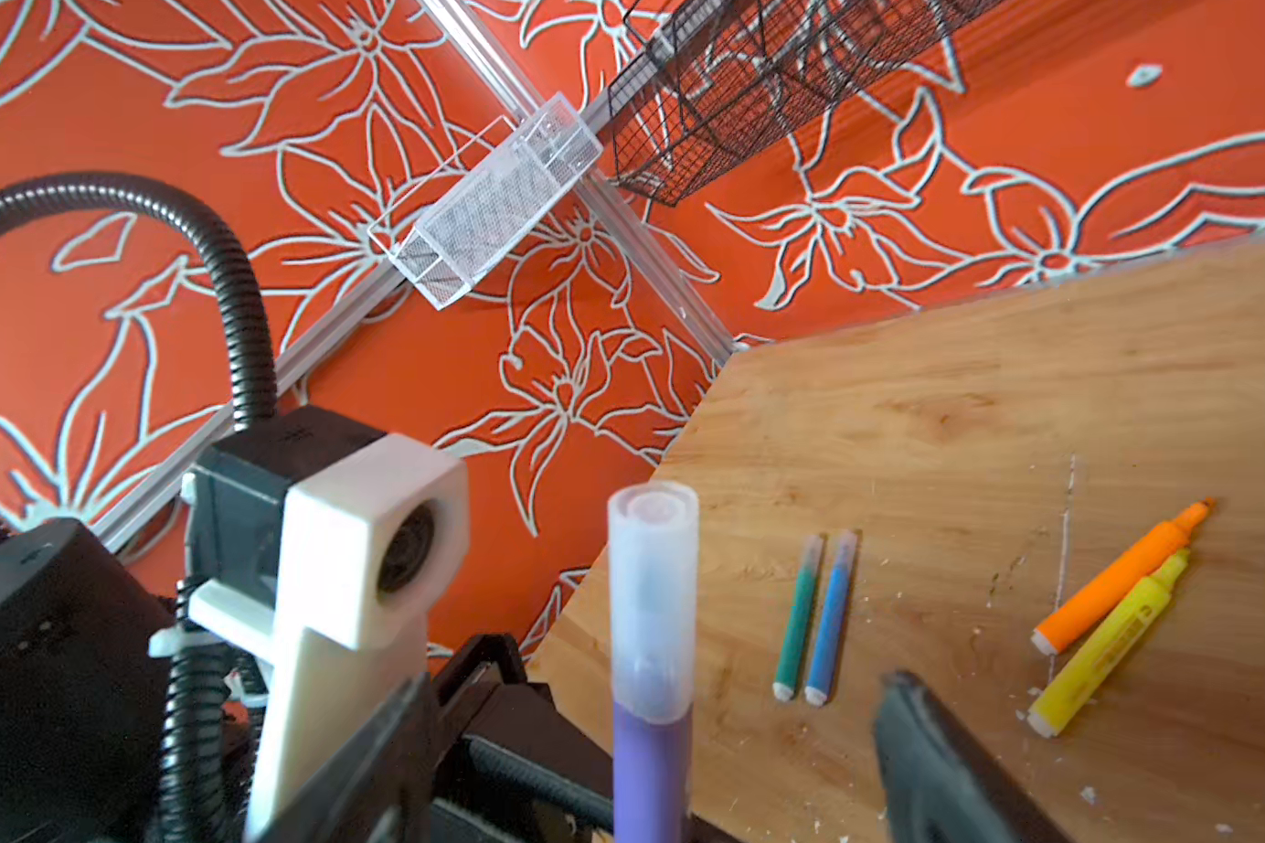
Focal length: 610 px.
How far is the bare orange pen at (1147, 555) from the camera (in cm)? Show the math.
Actual size ≈ 11.8 cm
Edge pixels: (1046, 643), (1211, 501)
Size in pixels = √((1211 - 1046)² + (643 - 501)²) = 218 px
Distance from the camera = focal length · actual size / size in pixels = 610 · 11.8 / 218 = 33.0 cm
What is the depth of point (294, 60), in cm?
73.7
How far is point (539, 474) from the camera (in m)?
0.838
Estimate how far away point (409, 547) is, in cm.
12.9
